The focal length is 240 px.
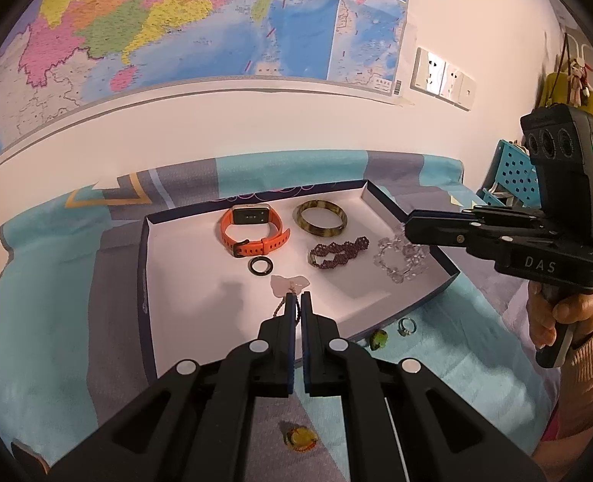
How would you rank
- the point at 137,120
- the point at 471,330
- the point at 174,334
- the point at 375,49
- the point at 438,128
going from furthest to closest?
the point at 438,128, the point at 375,49, the point at 137,120, the point at 471,330, the point at 174,334

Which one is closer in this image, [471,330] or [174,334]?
[174,334]

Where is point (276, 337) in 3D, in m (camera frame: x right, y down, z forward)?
(-0.008, 0.038, 0.086)

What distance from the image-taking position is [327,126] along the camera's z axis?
33.2 centimetres

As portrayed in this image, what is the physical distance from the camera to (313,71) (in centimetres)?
26.4

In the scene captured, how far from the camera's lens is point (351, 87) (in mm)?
299

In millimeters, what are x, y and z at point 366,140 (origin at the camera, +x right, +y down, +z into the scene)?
(125, -177, 376)

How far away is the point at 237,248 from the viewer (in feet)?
0.719

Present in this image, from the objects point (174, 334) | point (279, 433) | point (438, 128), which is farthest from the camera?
point (438, 128)

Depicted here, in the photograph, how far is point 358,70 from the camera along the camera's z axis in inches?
11.07

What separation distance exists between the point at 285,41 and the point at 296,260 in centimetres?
27.7

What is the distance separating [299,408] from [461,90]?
638 millimetres

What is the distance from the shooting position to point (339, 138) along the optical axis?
0.355m

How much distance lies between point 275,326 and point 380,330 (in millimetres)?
125

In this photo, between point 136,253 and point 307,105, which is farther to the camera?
point 307,105

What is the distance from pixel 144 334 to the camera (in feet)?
0.433

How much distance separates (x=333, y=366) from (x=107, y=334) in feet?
0.637

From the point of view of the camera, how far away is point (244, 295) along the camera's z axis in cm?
19.7

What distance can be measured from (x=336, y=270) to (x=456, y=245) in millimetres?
128

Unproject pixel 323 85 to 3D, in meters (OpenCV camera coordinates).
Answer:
(0.038, -0.224, 0.284)

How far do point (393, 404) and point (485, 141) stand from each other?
829mm

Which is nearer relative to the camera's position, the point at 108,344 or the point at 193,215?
the point at 108,344

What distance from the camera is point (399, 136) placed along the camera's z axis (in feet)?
1.294
